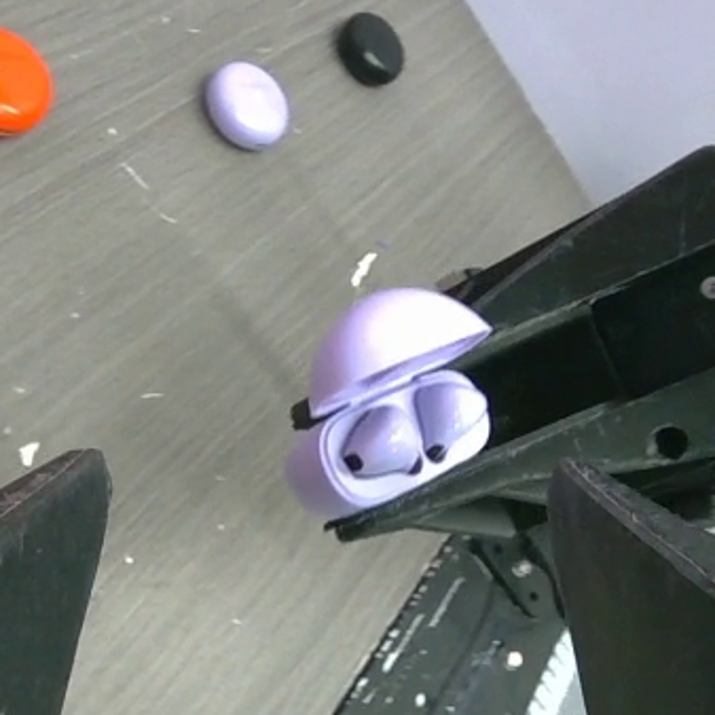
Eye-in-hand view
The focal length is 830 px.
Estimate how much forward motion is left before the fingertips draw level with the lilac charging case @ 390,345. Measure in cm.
About 2 centimetres.

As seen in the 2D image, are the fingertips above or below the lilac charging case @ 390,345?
The fingertips appear below the lilac charging case @ 390,345 in the 2D image.

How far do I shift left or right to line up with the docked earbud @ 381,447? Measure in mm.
Estimate: 11 millimetres right.

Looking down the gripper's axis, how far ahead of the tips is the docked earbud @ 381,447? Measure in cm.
Around 1 centimetre forward.

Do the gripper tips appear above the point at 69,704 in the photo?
Yes.

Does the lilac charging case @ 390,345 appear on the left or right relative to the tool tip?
For the lilac charging case @ 390,345, it's right.

